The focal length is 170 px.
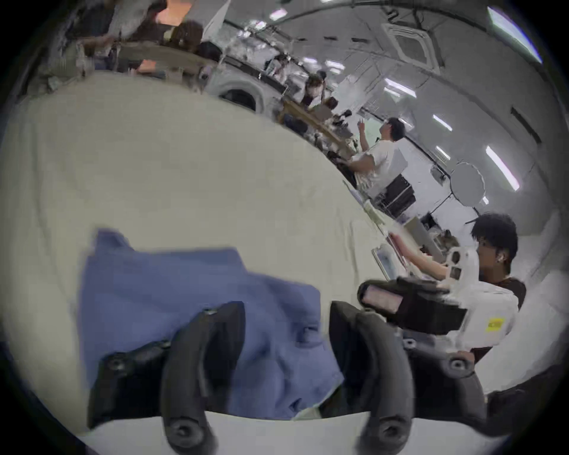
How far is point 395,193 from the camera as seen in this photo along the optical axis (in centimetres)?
525.5

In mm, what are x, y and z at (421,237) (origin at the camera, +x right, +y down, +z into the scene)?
(2611, 184, 2541)

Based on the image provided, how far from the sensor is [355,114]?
5538 millimetres

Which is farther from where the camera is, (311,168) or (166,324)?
(311,168)

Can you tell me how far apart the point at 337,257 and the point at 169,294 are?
0.297 metres

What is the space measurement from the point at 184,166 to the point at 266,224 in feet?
0.532

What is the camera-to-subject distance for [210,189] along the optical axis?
0.232 m

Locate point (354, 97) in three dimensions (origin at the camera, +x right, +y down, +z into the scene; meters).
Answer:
(2.680, -4.987, 4.844)

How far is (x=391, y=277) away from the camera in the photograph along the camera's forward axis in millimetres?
445

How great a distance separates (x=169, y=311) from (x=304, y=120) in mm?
1675

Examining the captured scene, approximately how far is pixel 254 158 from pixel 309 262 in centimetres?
27.8

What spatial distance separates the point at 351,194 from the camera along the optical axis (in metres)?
0.795

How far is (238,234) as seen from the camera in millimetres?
214

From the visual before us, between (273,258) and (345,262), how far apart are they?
182 millimetres

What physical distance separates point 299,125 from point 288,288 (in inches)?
95.29

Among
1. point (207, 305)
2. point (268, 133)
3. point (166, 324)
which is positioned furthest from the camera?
point (268, 133)

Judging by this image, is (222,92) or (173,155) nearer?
(173,155)

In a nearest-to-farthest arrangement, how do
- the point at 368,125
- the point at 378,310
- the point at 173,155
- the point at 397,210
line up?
the point at 378,310 < the point at 173,155 < the point at 368,125 < the point at 397,210

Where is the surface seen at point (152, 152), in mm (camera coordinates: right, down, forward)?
(-209, -120, 196)

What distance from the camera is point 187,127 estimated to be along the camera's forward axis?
0.982 ft

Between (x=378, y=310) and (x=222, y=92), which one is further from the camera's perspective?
(x=222, y=92)

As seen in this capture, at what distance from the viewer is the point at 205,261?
15.9 cm

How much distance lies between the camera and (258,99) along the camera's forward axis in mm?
1078
